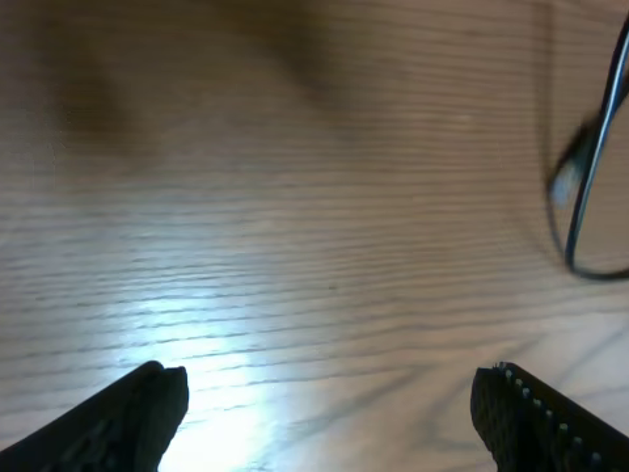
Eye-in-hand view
The distance between the lens and the spot at (182, 168) is 16 cm.
distance from the spot at (613, 355) to the spot at (544, 445) is roughly 28 cm
From the spot at (288, 283) to the spot at (431, 150) it is 9 cm.
